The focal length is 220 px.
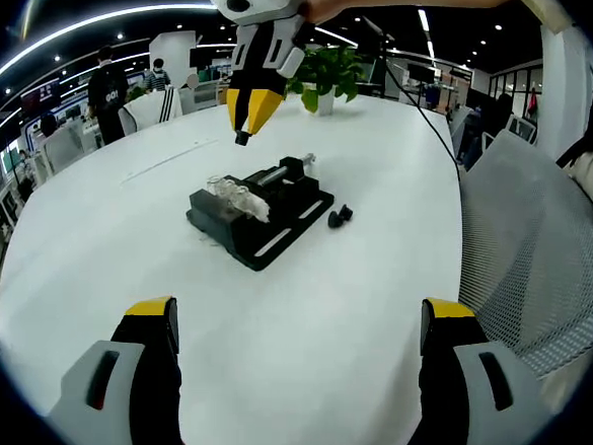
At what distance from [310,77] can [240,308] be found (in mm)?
742

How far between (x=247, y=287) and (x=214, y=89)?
3582 millimetres

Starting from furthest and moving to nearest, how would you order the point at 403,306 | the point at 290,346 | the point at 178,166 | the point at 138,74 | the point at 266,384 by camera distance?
the point at 138,74 > the point at 178,166 > the point at 403,306 > the point at 290,346 > the point at 266,384

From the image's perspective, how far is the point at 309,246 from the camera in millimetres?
220

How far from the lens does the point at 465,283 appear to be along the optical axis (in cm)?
17.9

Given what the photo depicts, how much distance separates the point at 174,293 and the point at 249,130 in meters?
0.17

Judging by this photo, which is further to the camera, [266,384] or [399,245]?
[399,245]

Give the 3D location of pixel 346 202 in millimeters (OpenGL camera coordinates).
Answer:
(68, 27, -284)

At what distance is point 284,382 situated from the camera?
0.380 feet

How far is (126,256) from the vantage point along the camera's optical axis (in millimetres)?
194

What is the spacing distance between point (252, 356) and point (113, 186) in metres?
0.46

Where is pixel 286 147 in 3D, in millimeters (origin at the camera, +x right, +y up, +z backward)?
(-22, 166, -452)

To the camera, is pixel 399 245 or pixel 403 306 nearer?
pixel 403 306

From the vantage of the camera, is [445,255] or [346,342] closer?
[346,342]

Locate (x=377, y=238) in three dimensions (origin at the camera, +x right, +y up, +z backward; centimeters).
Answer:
(9.1, -1.9, -22.8)

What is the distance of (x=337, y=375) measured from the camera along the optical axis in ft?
0.39

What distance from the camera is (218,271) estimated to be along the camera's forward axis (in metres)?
0.19

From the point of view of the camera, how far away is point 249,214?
20.4 centimetres

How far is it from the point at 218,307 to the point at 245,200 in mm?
105

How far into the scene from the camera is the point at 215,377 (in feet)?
0.37

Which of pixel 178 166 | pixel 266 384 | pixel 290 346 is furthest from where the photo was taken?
pixel 178 166

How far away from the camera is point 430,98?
11.724ft

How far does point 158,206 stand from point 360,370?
1.063 ft
